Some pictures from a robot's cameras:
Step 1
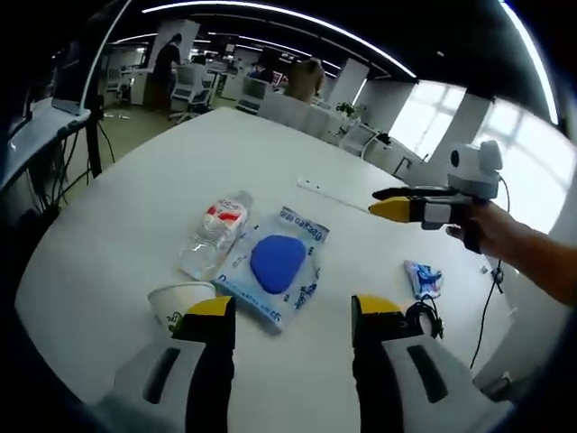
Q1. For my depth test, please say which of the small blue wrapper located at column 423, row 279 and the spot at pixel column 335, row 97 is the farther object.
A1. That would be the spot at pixel column 335, row 97.

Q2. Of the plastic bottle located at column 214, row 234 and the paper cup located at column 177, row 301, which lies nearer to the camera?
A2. Pretty sure it's the paper cup.

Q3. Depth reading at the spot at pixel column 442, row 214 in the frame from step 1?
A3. I'd estimate 6.3 inches.

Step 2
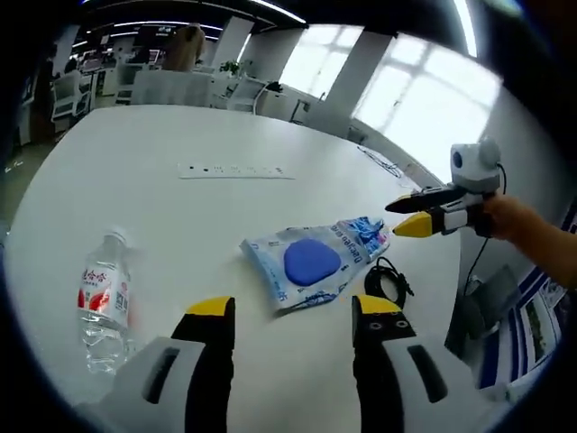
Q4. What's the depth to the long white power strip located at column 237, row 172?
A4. The camera is 16.3 inches from the long white power strip located at column 237, row 172.

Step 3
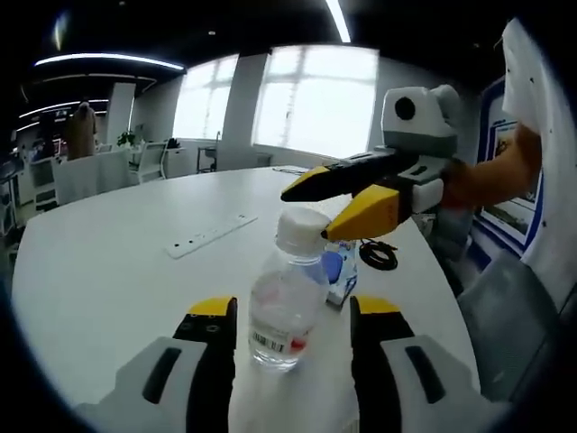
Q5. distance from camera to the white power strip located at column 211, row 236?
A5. That's 15.8 inches.

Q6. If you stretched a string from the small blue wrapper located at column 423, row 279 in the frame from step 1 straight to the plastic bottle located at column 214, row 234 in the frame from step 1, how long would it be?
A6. Around 17.9 inches.

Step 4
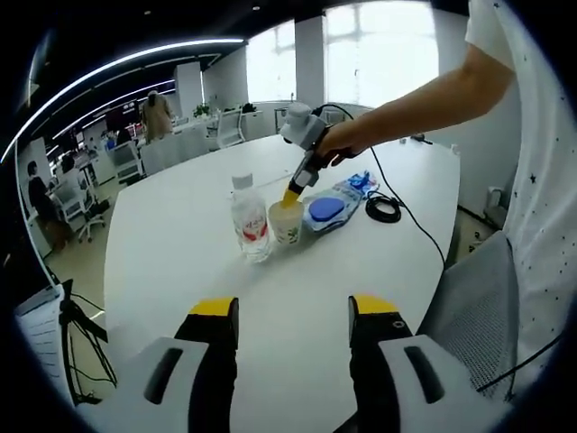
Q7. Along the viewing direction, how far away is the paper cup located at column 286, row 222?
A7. It's 13.6 inches away.

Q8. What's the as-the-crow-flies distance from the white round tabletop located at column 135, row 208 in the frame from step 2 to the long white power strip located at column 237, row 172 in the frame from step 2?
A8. ~9.5 inches

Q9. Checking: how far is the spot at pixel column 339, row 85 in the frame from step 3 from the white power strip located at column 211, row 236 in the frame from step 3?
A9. I get 104.7 inches.

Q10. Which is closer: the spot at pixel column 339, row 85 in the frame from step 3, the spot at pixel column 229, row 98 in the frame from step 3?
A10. Pretty sure it's the spot at pixel column 339, row 85 in the frame from step 3.

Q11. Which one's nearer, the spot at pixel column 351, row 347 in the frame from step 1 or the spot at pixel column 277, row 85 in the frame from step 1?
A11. The spot at pixel column 351, row 347 in the frame from step 1 is nearer.

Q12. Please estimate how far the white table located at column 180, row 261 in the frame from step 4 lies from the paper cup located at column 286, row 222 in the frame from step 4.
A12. ~10.0 inches

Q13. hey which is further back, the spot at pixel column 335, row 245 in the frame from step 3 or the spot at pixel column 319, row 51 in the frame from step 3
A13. The spot at pixel column 319, row 51 in the frame from step 3 is more distant.

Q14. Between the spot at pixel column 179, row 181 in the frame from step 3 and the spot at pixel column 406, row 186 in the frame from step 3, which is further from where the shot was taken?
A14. The spot at pixel column 179, row 181 in the frame from step 3, by depth.

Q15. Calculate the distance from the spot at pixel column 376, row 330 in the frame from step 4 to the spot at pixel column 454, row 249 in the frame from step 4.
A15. roughly 72.3 inches

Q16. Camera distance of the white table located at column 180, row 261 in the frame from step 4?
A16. Depth: 14.0 inches.

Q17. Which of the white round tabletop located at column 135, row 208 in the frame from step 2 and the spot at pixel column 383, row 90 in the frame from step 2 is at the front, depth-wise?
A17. The white round tabletop located at column 135, row 208 in the frame from step 2 is in front.

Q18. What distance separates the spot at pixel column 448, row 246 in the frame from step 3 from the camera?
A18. About 58.6 inches.

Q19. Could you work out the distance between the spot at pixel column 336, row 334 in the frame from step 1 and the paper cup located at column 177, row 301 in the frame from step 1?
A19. Just about 8.2 inches.

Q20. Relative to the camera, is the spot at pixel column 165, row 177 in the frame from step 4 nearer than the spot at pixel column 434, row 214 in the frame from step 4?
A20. Nope

